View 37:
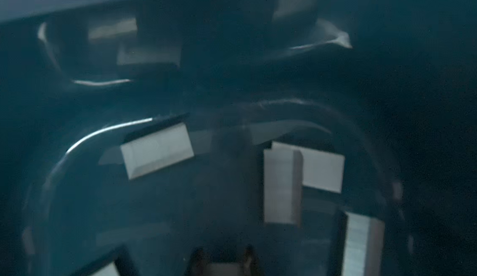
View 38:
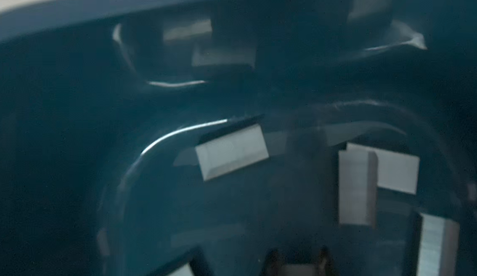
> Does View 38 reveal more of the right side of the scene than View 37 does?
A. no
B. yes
A
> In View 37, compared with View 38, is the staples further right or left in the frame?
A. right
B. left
B
